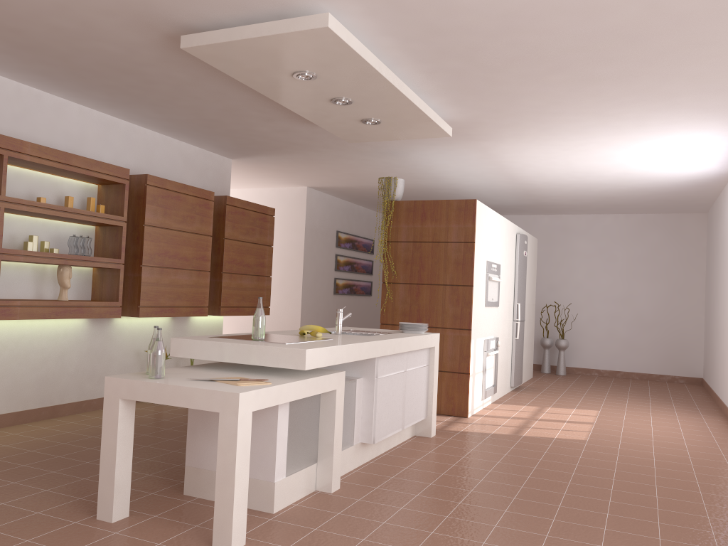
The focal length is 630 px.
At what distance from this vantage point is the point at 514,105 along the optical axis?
4.59 meters

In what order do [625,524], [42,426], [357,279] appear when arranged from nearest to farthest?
1. [625,524]
2. [42,426]
3. [357,279]

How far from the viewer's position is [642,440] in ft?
16.7

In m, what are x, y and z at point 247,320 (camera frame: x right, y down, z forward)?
(-1.63, 0.67, 8.78)

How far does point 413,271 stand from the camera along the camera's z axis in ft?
19.7

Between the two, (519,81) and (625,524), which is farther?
(519,81)

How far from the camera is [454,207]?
5.87m

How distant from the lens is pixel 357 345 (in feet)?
11.6

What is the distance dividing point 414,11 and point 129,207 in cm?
322

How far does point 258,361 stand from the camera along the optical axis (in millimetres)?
3111

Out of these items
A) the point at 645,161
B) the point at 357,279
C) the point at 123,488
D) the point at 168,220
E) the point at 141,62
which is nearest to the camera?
the point at 123,488

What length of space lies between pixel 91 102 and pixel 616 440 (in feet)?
16.3

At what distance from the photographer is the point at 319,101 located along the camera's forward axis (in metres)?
4.24

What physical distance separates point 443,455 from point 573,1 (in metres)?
2.90

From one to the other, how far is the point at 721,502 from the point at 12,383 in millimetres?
4715

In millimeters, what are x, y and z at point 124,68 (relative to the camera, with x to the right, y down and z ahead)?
(-1592, -1356, 4182)

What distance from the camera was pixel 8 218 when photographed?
14.6 ft

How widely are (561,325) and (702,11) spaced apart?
7400 millimetres

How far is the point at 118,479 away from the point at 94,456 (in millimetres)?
1209

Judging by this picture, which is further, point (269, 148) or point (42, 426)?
point (269, 148)

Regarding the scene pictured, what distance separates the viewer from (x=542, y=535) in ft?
9.53

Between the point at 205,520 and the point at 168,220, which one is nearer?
the point at 205,520

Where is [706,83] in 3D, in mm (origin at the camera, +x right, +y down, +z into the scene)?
(2154, -1192, 3966)
